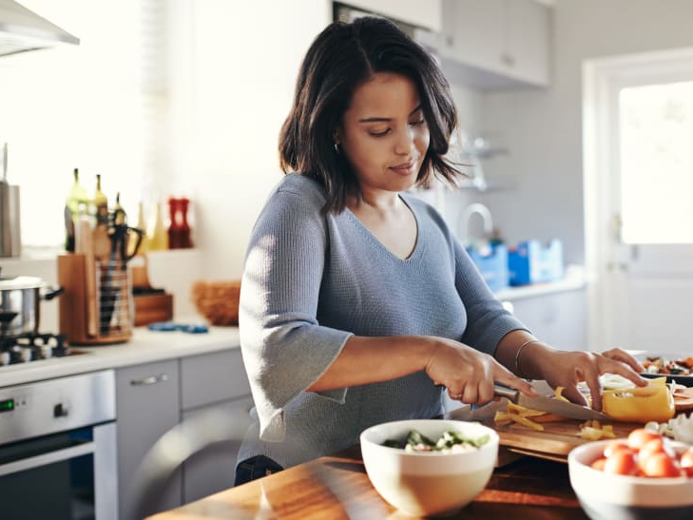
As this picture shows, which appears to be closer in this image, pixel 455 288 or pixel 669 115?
pixel 455 288

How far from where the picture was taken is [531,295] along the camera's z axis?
410 centimetres

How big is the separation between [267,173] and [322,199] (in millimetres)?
1821

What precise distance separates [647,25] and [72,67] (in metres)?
3.06

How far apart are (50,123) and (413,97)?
1959 mm

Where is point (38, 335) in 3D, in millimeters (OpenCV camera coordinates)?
(-835, 204, 2335)

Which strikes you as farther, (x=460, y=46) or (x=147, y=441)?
(x=460, y=46)

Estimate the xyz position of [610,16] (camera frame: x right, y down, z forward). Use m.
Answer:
(1.48, -1.36, 4.68)

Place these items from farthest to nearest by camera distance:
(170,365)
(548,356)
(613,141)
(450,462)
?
(613,141), (170,365), (548,356), (450,462)

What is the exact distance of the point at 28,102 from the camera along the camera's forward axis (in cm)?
295

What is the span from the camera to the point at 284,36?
10.3 feet

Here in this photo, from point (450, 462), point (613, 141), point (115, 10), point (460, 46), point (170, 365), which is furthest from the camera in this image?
point (613, 141)

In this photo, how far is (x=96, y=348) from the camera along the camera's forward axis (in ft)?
8.06

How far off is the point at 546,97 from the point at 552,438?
4.07 m

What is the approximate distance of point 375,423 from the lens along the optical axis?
4.55 ft

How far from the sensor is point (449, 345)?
3.97 feet

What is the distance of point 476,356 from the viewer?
119 cm

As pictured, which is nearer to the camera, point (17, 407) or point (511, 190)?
point (17, 407)

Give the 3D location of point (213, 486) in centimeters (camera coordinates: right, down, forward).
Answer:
(-41, 70, 265)

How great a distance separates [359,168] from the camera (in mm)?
1474

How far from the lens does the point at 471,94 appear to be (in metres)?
5.03

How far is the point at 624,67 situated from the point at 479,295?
354cm

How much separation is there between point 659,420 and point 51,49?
2.54 m
